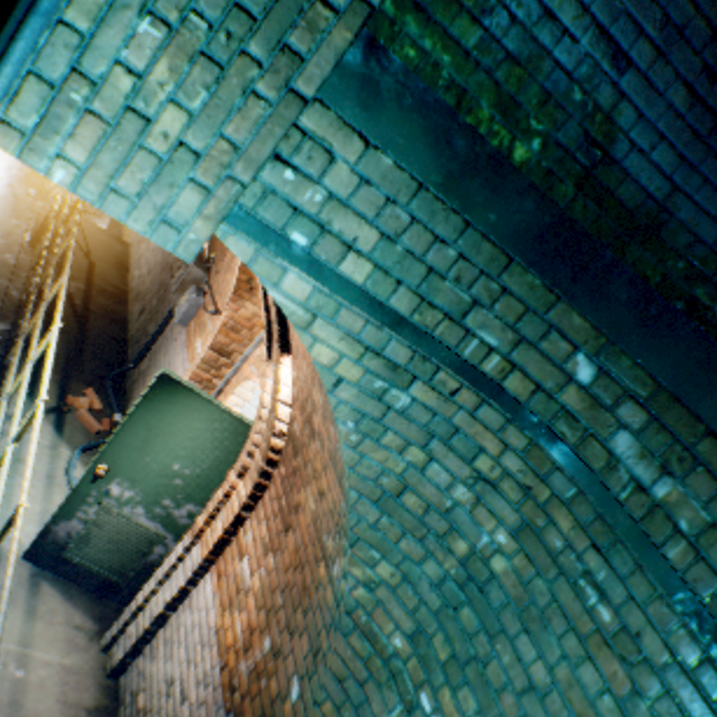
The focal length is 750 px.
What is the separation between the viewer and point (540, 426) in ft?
10.9

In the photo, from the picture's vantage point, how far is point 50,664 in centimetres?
553

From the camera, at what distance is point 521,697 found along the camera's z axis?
3.00 metres

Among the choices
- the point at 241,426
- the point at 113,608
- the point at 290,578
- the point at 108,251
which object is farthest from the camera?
the point at 108,251

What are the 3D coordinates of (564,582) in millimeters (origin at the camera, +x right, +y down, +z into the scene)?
(859, 939, 3092)

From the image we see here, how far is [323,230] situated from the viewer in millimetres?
2820

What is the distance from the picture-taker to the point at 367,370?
10.5 feet

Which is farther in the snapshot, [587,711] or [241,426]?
[241,426]

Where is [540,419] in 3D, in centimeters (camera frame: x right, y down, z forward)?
(82, 27, 333)

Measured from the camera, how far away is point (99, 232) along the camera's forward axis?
12826 mm

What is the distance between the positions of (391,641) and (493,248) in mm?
1932

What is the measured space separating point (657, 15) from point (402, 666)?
9.68 feet

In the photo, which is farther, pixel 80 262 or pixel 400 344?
pixel 80 262

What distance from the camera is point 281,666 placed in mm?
4193

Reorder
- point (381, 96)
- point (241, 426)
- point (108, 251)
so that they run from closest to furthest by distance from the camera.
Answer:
point (381, 96)
point (241, 426)
point (108, 251)

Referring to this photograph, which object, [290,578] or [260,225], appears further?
[290,578]

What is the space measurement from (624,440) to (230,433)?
3.44 m

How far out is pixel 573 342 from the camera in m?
3.24

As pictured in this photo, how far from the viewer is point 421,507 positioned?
3513 millimetres

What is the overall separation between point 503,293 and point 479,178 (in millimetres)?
526

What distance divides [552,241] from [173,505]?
4138mm

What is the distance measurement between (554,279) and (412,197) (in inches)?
28.9

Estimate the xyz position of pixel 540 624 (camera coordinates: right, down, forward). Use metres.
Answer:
(0.76, 1.12, 3.09)
